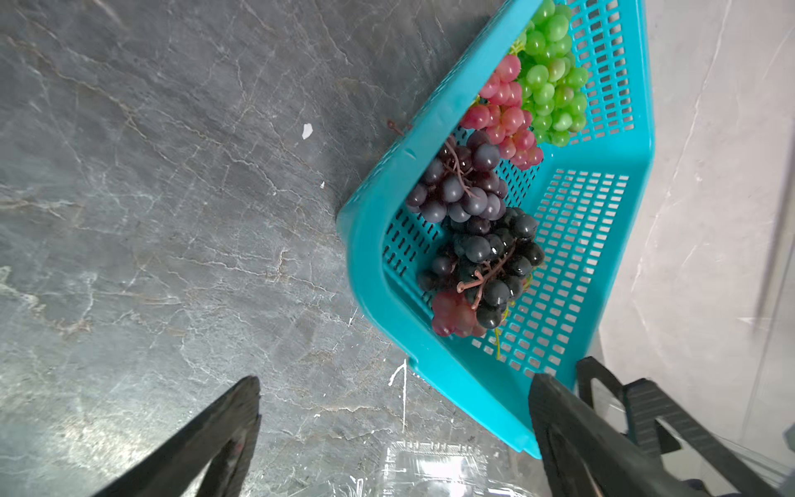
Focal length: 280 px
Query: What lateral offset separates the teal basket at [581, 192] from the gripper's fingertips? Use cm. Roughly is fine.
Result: My estimate is 22cm to the right.
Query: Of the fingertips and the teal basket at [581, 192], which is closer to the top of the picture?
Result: The teal basket at [581, 192] is closer to the top edge than the fingertips.
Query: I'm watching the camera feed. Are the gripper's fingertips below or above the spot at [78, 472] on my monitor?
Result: The gripper's fingertips appear above the spot at [78, 472] in the image.
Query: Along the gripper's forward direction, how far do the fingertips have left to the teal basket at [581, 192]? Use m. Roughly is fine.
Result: The teal basket at [581, 192]: 0.25m.
